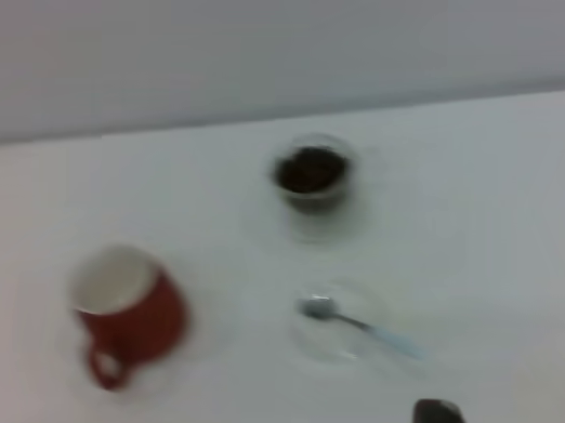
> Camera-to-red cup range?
560 mm
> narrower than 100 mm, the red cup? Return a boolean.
True
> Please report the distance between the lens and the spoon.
611 mm
